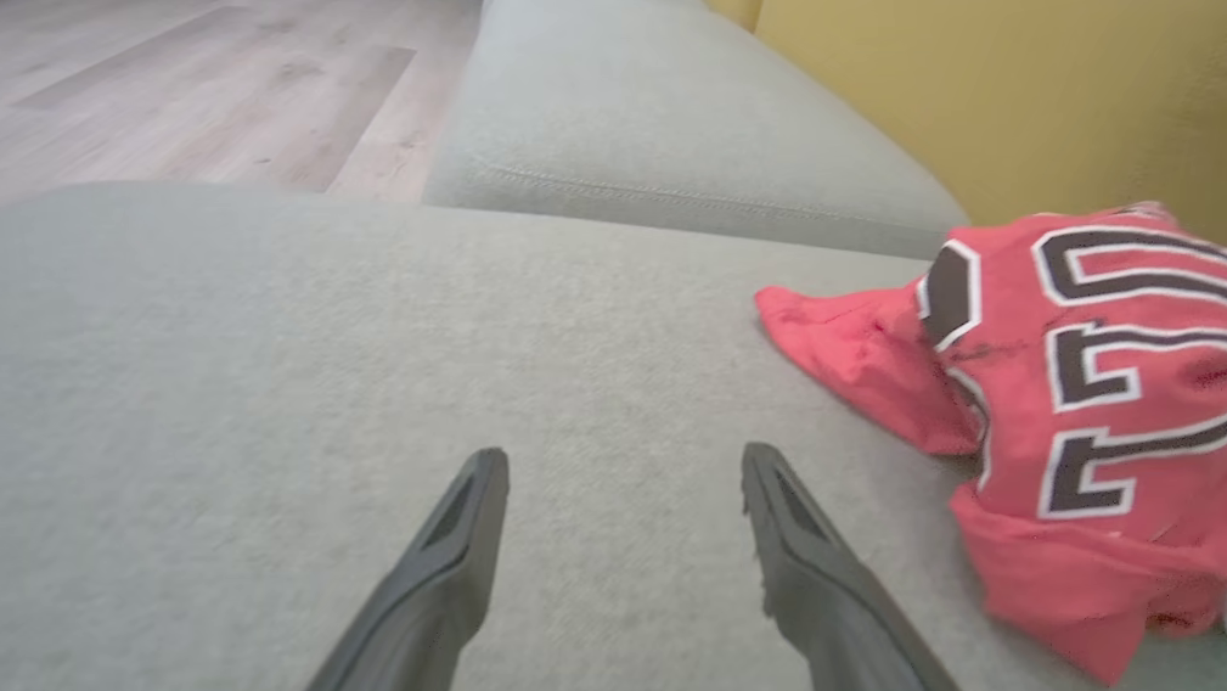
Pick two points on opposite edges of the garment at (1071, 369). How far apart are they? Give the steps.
Physical span ≈ 12.8 cm
Edge pixels: (1035, 214), (1136, 647)
Span in the image = sqrt((1136 - 1035)^2 + (647 - 214)^2) = 445 px
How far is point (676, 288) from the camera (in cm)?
29.8
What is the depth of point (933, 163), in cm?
73.5
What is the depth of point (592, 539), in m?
0.18
